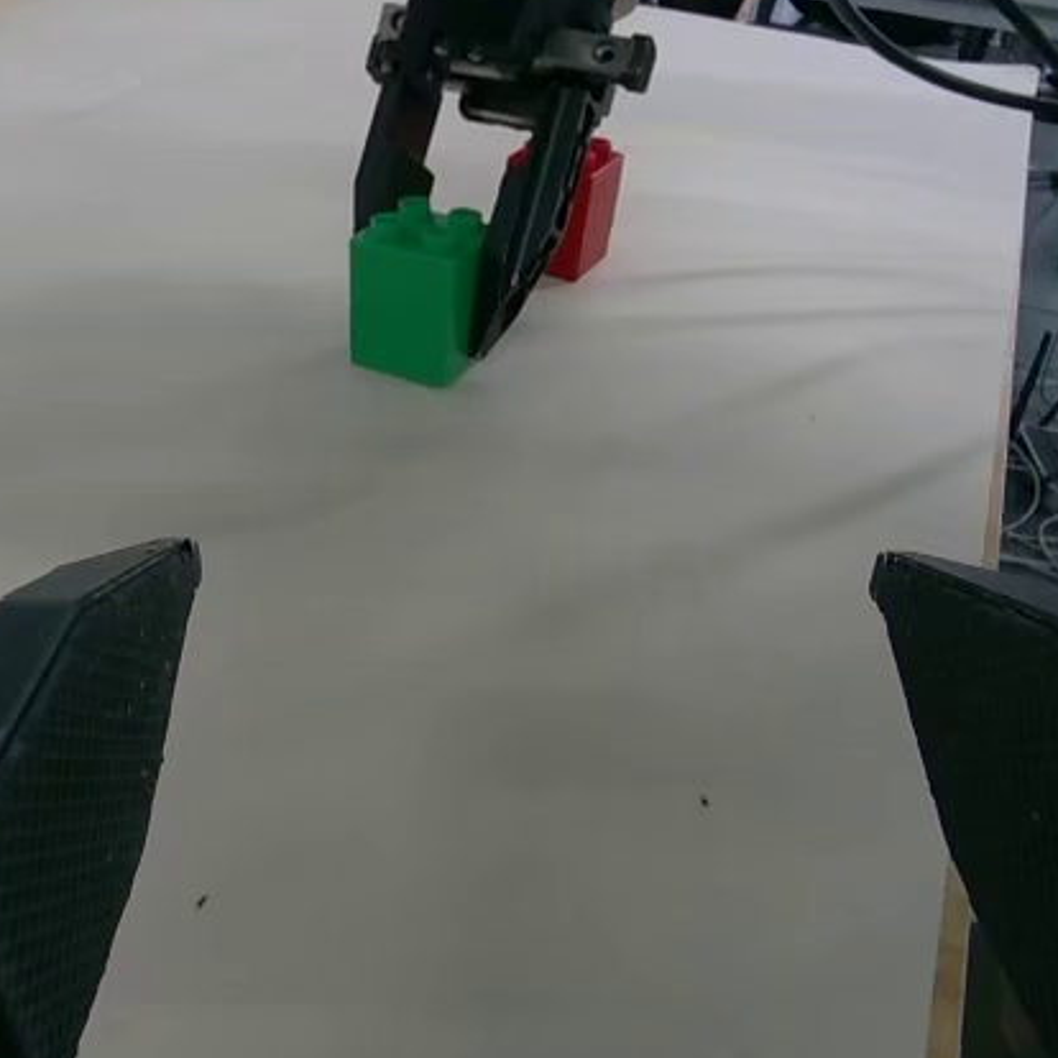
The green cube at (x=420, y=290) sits 27 cm from the camera.
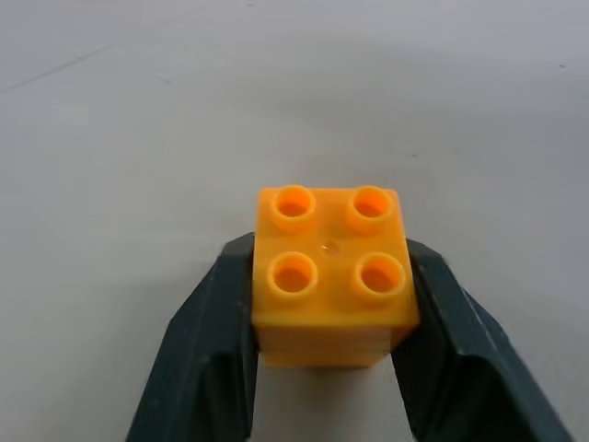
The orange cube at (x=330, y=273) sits 7 cm from the camera.
